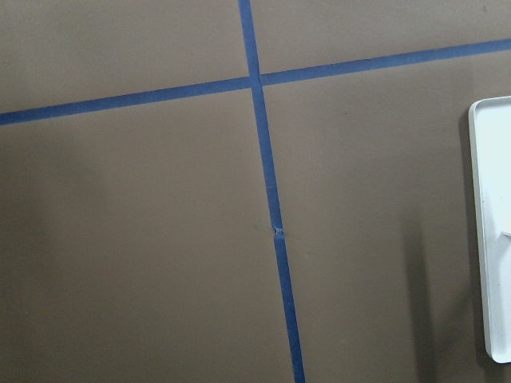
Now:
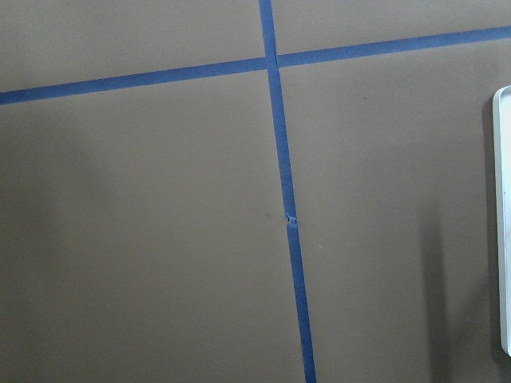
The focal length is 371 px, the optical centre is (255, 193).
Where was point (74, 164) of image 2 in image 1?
[68, 182]
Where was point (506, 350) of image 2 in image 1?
[490, 354]
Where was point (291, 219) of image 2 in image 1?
[278, 230]
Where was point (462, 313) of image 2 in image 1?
[446, 319]
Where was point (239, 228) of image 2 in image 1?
[227, 240]
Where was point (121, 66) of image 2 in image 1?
[112, 87]
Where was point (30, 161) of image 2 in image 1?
[25, 179]
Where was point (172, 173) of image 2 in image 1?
[162, 188]
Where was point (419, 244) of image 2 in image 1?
[402, 252]
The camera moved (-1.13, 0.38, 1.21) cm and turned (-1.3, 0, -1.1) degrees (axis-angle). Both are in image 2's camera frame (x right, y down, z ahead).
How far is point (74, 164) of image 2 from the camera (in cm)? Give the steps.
Same point in image 1: (68, 182)
Lens distortion: small
With the camera's turn undone = (68, 182) rotated by (1.3, 0, 1.1) degrees = (68, 170)
Parallax in x = 68 − 74 = -6 px, too small to triangulate
Estimated depth ≈ 31.6 cm
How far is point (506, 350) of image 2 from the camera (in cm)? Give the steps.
Same point in image 1: (490, 354)
Lens distortion: small
With the camera's turn undone = (490, 354) rotated by (1.3, 0, 1.1) degrees = (485, 349)
Parallax in x = 485 − 506 = -21 px
Pixels from centre = 485 − 255 = 230 px
Depth = (focal length × move right − pixels from centre × move ahead) ÷ parallax = (371 × (-1.13) − 230 × 1.21) ÷ (-21) = (-419.23 − 278.3) ÷ (-21) = -697.53 ÷ (-21) = 33.2 cm
